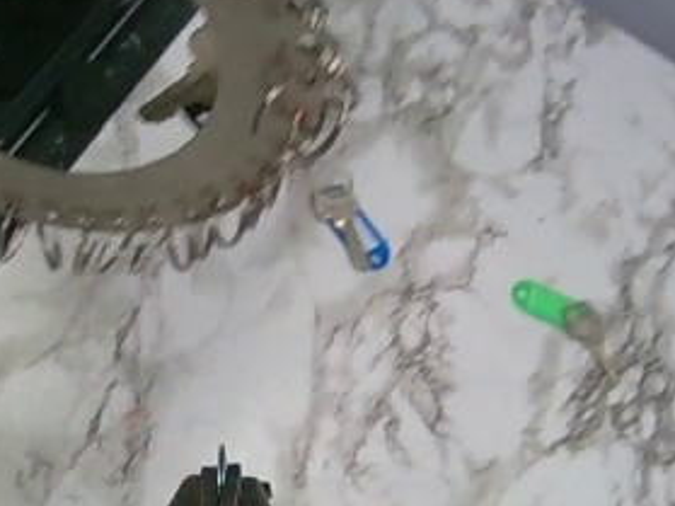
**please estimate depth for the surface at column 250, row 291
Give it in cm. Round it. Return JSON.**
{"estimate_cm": 48}

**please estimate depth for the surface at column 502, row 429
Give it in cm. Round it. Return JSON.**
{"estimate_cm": 49}

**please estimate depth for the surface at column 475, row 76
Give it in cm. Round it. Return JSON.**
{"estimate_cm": 64}

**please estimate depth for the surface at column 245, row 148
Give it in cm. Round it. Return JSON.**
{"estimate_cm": 24}

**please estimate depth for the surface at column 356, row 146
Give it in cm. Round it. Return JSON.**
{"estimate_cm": 56}

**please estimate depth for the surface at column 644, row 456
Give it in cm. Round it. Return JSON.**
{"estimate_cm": 52}

